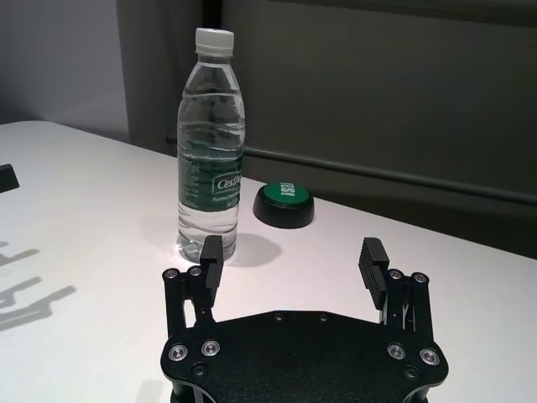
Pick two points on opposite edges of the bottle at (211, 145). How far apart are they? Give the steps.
Physical span ≈ 5.8 cm
Edge pixels: (178, 145), (242, 145)
Span in pixels = 242 − 178 = 64 px
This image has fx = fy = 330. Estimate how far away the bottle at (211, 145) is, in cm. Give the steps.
Distance = focal length × physical span / span in pixels = 330 × 5.8 / 64 = 29.9 cm
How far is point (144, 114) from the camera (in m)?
0.702
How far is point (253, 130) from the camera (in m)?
0.972
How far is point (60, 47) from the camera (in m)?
0.607
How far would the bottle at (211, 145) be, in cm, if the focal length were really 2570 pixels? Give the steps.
Distance = focal length × physical span / span in pixels = 2570 × 5.8 / 64 = 232.9 cm
